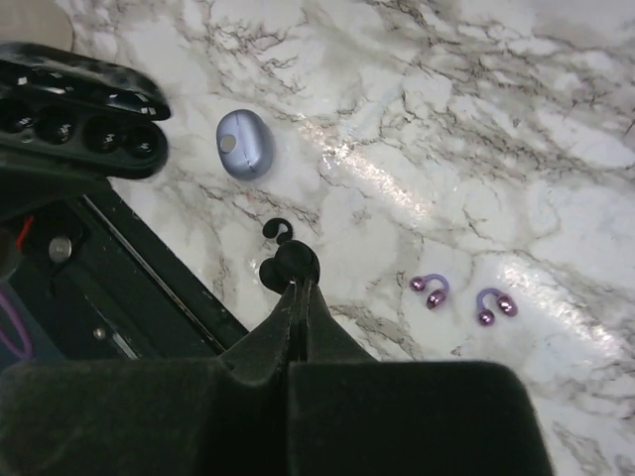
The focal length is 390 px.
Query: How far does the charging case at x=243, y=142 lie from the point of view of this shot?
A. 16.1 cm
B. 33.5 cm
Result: B
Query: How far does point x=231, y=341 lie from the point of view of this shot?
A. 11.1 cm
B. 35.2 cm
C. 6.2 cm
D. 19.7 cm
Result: B
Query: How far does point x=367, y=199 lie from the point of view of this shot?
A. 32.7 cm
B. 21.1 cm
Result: A
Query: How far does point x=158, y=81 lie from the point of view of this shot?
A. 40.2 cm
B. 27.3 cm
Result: A
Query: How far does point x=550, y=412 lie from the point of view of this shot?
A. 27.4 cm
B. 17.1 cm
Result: A
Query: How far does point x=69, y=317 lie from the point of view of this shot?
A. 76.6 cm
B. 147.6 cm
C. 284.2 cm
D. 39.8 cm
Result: D
